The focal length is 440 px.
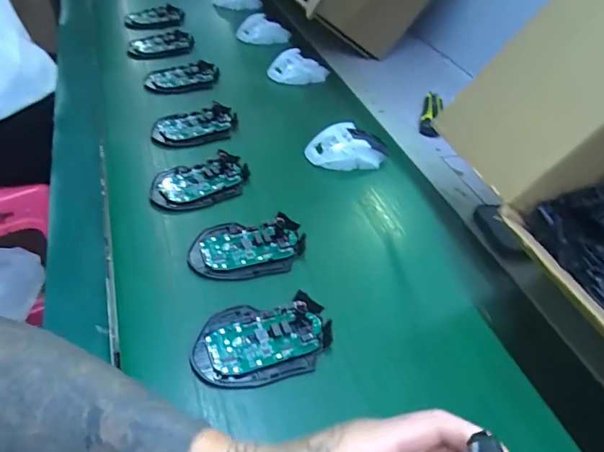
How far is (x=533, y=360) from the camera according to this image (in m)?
0.51

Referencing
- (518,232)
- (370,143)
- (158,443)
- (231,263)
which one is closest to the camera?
(158,443)

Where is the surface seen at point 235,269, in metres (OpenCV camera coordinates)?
(-0.065, 0.042, 0.426)

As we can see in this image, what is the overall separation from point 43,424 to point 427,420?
8.17 inches

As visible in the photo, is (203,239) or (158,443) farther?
(203,239)

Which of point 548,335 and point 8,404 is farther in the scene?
point 548,335

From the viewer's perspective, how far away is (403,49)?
908 millimetres

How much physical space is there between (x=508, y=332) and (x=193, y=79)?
58.4cm

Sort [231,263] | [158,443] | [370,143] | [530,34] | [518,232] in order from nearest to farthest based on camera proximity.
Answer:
[158,443], [518,232], [231,263], [530,34], [370,143]

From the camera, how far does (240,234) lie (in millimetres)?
455

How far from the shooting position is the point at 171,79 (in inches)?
27.64

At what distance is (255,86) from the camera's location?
0.75 metres

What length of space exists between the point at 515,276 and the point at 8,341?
1.557 ft

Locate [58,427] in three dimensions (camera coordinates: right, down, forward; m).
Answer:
(-0.136, 0.112, 0.245)

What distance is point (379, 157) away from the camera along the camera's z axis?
593mm

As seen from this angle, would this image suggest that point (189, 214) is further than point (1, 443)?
Yes

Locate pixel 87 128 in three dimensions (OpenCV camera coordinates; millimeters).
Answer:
(-272, -124, 557)

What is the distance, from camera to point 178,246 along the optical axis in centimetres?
44.0

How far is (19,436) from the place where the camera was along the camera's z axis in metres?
0.24

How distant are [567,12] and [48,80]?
0.80 meters

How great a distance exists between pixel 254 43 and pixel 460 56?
1.623 ft

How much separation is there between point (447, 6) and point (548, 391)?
760 millimetres

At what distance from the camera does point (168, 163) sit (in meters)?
0.55
